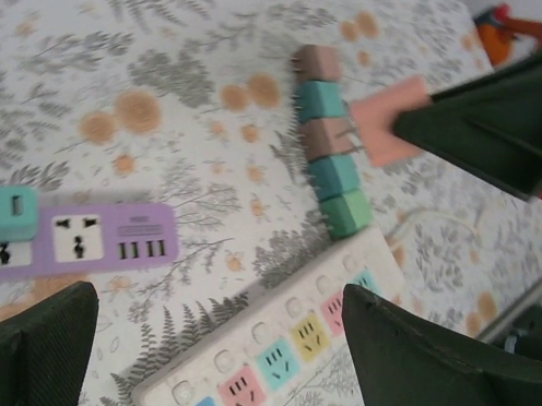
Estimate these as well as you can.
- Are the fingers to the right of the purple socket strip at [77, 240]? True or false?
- True
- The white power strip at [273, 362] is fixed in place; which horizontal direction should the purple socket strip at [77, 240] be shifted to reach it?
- Right
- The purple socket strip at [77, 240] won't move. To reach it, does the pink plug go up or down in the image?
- Down
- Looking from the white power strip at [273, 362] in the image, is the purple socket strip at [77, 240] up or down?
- Up
